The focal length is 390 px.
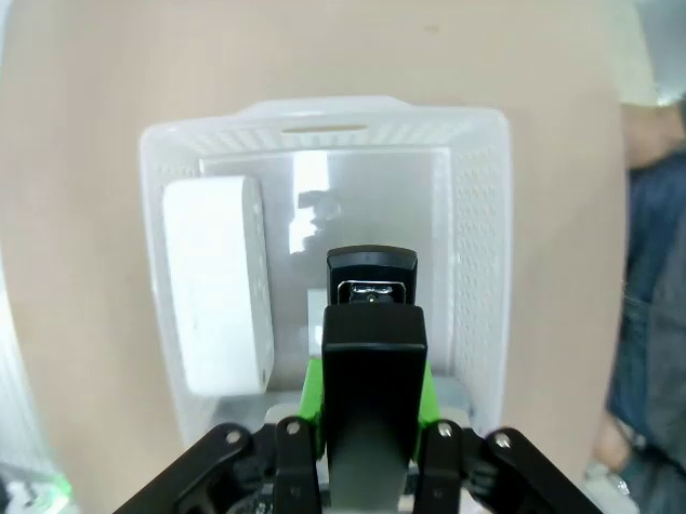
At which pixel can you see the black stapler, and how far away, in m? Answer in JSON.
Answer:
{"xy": [372, 321], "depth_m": 0.109}

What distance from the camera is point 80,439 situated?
1.001 feet

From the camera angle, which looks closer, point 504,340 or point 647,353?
point 504,340

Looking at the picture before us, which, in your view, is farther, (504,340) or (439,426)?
(504,340)

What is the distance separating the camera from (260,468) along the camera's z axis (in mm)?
105

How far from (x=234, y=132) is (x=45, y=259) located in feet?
0.72

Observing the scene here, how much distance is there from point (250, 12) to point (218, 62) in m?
0.05

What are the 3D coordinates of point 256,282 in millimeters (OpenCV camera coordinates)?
(-53, 16, 239)

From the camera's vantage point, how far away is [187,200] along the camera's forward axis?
0.21 m

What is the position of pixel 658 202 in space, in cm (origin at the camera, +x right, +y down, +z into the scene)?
(31.9, -5.7, 30.5)

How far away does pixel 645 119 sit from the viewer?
1.029 ft

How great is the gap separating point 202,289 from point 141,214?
11.5 cm

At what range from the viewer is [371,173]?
0.28m

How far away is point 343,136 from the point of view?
0.831ft

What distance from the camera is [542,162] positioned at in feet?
0.96

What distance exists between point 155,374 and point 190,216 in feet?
0.55

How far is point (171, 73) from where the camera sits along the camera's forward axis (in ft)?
0.88

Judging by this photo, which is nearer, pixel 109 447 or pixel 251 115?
pixel 251 115
